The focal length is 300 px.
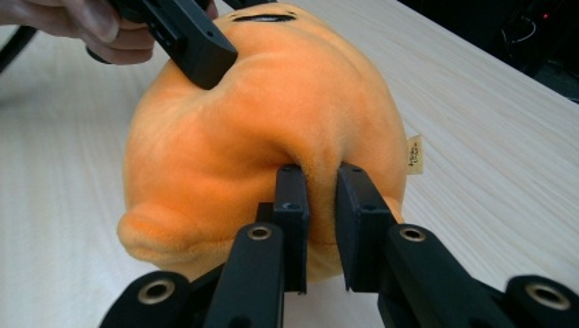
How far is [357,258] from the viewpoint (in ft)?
0.249

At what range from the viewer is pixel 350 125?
4.94 inches

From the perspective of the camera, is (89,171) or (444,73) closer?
(89,171)

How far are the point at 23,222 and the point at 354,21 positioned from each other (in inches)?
18.23

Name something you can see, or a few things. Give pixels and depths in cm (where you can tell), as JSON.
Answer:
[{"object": "plush", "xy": [273, 110], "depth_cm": 11.3}, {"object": "small cloth tag", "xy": [413, 155]}]

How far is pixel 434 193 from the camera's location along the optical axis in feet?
0.839

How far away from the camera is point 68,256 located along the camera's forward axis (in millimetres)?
194

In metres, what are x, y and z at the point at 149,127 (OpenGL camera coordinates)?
(-0.062, 0.016, -0.130)

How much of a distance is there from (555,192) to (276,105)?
0.297m

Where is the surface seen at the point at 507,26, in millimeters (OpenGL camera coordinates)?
(1008, 634, -1361)

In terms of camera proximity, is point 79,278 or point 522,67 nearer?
point 79,278

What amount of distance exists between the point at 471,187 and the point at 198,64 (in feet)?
0.834

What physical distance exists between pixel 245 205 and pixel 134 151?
0.058 meters

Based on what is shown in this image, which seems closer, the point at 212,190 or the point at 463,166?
the point at 212,190

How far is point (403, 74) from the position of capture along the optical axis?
1.226 feet

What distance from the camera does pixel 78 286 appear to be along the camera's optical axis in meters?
0.183

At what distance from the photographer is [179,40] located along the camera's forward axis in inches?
4.46

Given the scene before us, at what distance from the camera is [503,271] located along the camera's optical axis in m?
0.215
